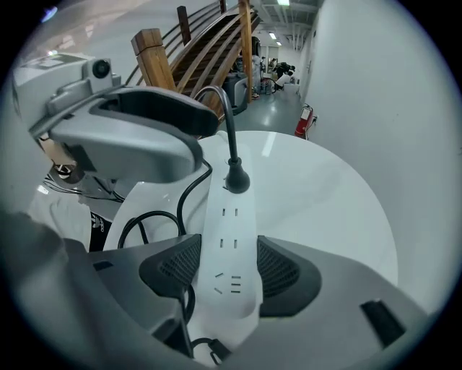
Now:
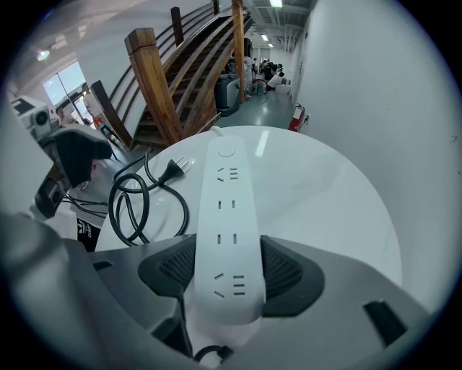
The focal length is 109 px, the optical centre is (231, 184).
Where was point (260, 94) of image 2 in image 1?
[269, 93]
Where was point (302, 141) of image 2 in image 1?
[306, 148]
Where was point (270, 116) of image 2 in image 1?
[278, 116]
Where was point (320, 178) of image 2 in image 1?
[322, 186]
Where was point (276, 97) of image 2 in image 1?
[284, 96]
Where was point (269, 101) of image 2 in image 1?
[277, 100]
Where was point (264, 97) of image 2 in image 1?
[272, 97]
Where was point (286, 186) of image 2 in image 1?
[287, 193]
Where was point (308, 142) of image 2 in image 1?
[312, 149]
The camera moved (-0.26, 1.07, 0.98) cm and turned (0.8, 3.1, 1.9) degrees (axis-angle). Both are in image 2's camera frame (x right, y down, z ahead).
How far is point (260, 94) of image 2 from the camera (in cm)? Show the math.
Same point in image 1: (269, 93)
Lens distortion: too large to triangulate
Estimated depth: about 262.3 cm
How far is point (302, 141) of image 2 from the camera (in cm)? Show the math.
Same point in image 1: (306, 148)
Lens distortion: too large to triangulate
Estimated depth: about 18.4 cm
